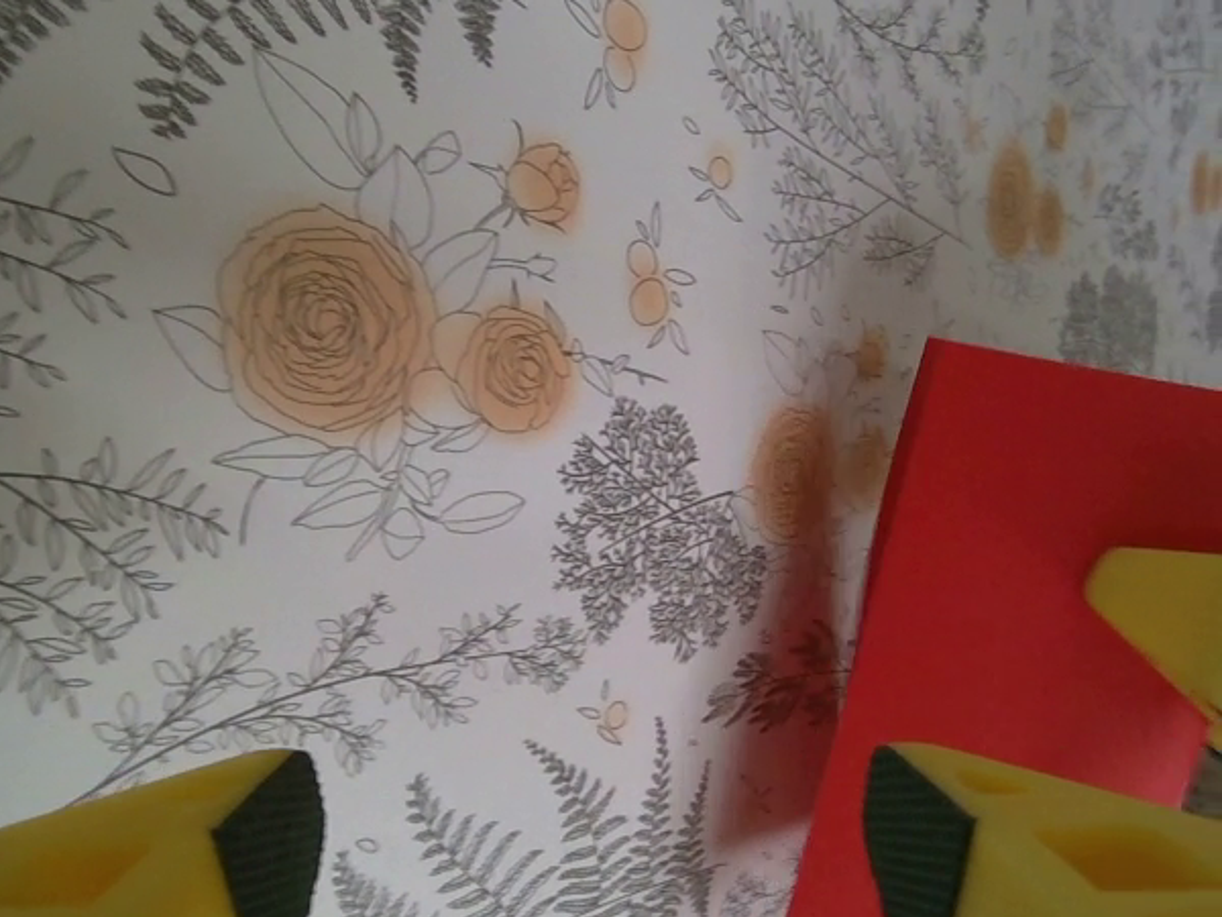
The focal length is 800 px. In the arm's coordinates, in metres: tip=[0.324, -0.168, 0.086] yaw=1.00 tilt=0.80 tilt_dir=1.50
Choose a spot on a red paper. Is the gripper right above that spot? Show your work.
Red paper: pixel (1033, 467)
Going straight down, the gripper lands at: (329, 648)
Error right in the picture ≈ 0.154 m
Error up in the picture ≈ 0.028 m
Picture right, in the arm's axes = (cos(yaw), sin(yaw)) = (cos(1.00), sin(1.00)) = (0.540, 0.841)
Picture up, in the arm's axes = (-sin(yaw), cos(yaw)) = (-0.841, 0.540)
Move = error right × picture right + error up × picture up = 0.154 × (0.540, 0.841) + 0.028 × (-0.841, 0.540) = (0.060, 0.145) m
New position = tip + move = (0.324, -0.168) + (0.060, 0.145) = (0.384, -0.023) m
Distance to move = √(0.060² + 0.145²) = 0.157 m
Lined up (within 0.02 m)? 0.157 ≥ 0.02, so no
